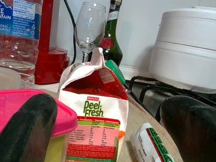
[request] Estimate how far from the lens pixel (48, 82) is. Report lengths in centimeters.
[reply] 42.5 cm.
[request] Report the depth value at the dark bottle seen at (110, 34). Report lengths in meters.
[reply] 0.509 m.
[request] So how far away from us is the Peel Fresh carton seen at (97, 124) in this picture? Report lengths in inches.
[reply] 6.5 in.
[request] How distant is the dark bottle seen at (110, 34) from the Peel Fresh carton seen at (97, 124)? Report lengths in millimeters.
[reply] 382 mm.
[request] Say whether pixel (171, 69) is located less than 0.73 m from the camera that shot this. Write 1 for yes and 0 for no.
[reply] 1
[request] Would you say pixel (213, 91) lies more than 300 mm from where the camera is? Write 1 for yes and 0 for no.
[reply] 1
